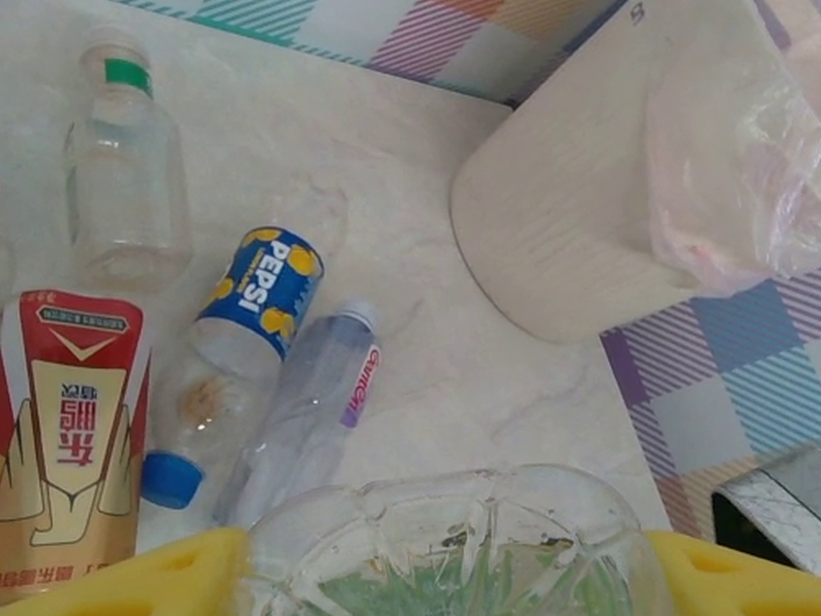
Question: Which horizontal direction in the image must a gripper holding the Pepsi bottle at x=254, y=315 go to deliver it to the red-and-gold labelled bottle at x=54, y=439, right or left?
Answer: left

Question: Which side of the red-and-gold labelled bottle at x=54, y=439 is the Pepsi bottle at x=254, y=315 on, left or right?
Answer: right

